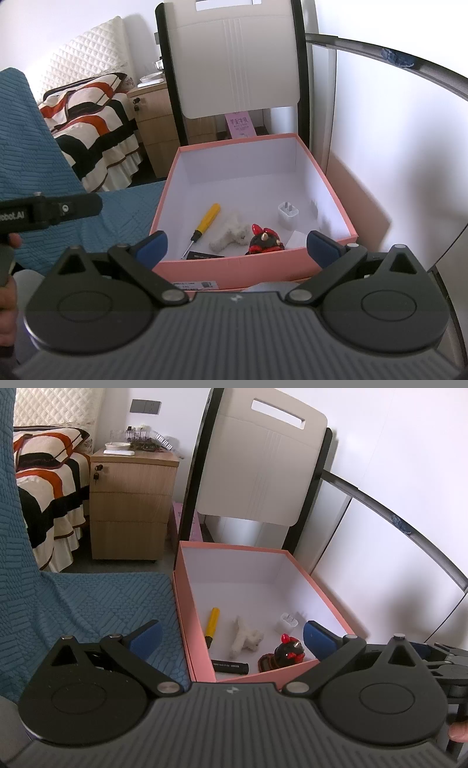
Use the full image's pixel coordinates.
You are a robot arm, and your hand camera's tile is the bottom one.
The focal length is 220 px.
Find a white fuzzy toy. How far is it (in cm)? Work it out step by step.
Position in the image: (246, 637)
Opposite edges: (235, 637), (260, 642)
Apparent size = √((260 - 235)² + (642 - 637)²) = 25 px
Real size ≈ 5.1 cm
Distance from the camera = focal length × real size / apparent size = 220 × 5.1 / 25 = 44.9 cm
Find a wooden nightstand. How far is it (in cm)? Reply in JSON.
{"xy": [128, 504], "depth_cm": 92.5}
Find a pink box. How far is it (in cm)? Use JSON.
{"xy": [187, 622], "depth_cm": 38.2}
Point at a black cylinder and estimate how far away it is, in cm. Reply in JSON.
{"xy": [231, 668], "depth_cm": 38.2}
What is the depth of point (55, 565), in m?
0.611
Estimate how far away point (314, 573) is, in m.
0.600
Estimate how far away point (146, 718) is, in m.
0.043
